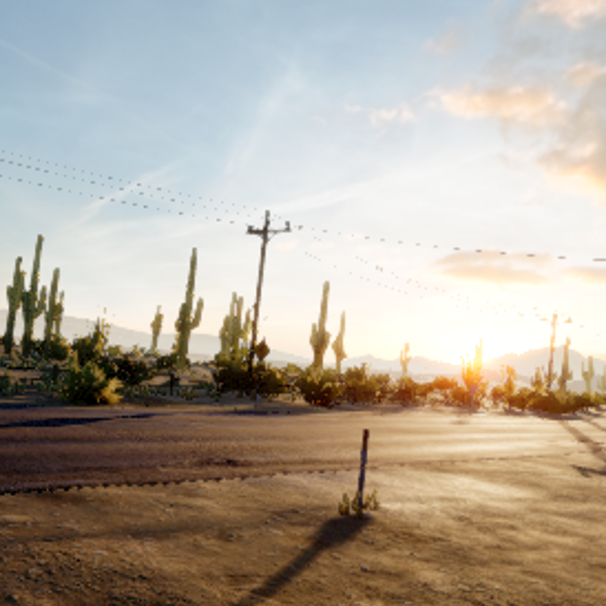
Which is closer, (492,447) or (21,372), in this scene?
(492,447)

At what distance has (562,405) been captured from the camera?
5522cm

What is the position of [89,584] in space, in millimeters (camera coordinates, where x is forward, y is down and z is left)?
(5209, 2219, 1669)

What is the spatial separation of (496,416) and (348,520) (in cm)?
3547

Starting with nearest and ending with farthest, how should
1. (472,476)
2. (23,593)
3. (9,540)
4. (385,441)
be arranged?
(23,593)
(9,540)
(472,476)
(385,441)

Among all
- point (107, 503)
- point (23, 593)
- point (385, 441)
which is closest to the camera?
point (23, 593)

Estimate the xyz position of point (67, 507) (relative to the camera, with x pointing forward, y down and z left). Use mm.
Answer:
(7424, 2308, 2623)

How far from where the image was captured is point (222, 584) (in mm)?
5798

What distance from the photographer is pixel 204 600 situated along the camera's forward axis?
17.4 ft

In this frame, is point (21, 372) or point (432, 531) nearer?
point (432, 531)

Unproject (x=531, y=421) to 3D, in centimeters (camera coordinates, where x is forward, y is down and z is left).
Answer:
(4091, 683, -1220)

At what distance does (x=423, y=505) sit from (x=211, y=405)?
49.1ft

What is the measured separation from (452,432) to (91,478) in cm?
1810

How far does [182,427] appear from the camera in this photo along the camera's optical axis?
52.5ft

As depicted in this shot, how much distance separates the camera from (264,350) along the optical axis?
86.2 feet

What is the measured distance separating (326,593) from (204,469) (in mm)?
4858

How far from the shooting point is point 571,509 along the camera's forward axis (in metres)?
12.4

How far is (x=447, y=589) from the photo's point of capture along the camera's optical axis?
22.0 ft

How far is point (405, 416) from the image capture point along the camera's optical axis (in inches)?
1235

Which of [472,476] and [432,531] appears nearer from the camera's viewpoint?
[432,531]

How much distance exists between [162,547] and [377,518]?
3.55 meters

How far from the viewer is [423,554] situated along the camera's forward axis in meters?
7.89

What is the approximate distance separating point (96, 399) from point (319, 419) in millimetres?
7912
